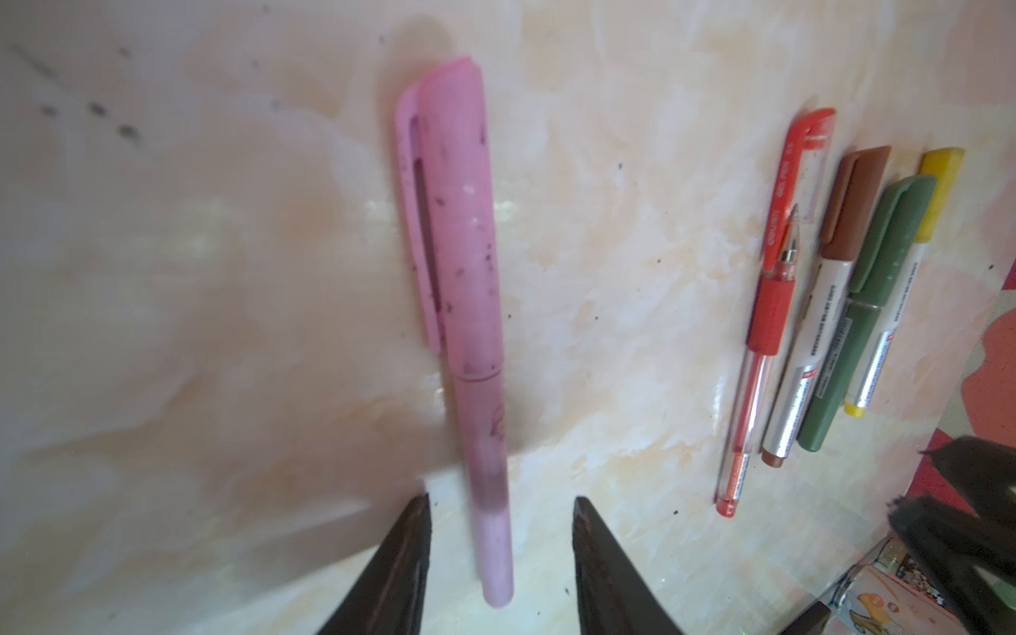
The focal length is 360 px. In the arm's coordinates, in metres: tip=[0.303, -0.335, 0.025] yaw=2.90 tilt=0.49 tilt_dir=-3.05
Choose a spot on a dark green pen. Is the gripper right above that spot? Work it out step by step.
Dark green pen: at (905, 201)
Where the gripper would land: (490, 504)
Gap right in the image ~ 0.211 m
Gap up in the image ~ 0.072 m
Image right, in the arm's axes = (cos(yaw), sin(yaw)) = (cos(2.90), sin(2.90)) = (-0.971, 0.239)
Image up, in the arm's axes = (-sin(yaw), cos(yaw)) = (-0.239, -0.971)
Move = gap right * image right + gap up * image up = 0.211 * (-0.971, 0.239) + 0.072 * (-0.239, -0.971) = (-0.222, -0.019) m
Goal = tip + move = (0.303, -0.335) + (-0.222, -0.019) = (0.081, -0.354) m
Length of the move = sqrt((-0.222)**2 + (-0.019)**2) = 0.223 m
Lined up (within 0.02 m)? 0.223 >= 0.02, so no
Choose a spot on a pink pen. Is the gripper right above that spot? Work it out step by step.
Pink pen: at (442, 111)
Where the gripper would land: (490, 504)
Gap right in the image ~ -0.010 m
Gap up in the image ~ 0.089 m
Image right, in the arm's axes = (cos(yaw), sin(yaw)) = (cos(2.90), sin(2.90)) = (-0.971, 0.239)
Image up, in the arm's axes = (-sin(yaw), cos(yaw)) = (-0.239, -0.971)
Move = gap right * image right + gap up * image up = -0.010 * (-0.971, 0.239) + 0.089 * (-0.239, -0.971) = (-0.012, -0.089) m
Goal = tip + move = (0.303, -0.335) + (-0.012, -0.089) = (0.291, -0.424) m
Length of the move = sqrt((-0.012)**2 + (-0.089)**2) = 0.090 m
Lined up (within 0.02 m)? 0.090 >= 0.02, so no
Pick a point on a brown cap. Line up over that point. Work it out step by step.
Brown cap: at (862, 166)
Where the gripper would land: (490, 504)
Gap right in the image ~ 0.161 m
Gap up in the image ~ 0.085 m
Image right, in the arm's axes = (cos(yaw), sin(yaw)) = (cos(2.90), sin(2.90)) = (-0.971, 0.239)
Image up, in the arm's axes = (-sin(yaw), cos(yaw)) = (-0.239, -0.971)
Move = gap right * image right + gap up * image up = 0.161 * (-0.971, 0.239) + 0.085 * (-0.239, -0.971) = (-0.177, -0.044) m
Goal = tip + move = (0.303, -0.335) + (-0.177, -0.044) = (0.126, -0.379) m
Length of the move = sqrt((-0.177)**2 + (-0.044)**2) = 0.182 m
Already lined up (within 0.02 m)? 0.182 >= 0.02, so no
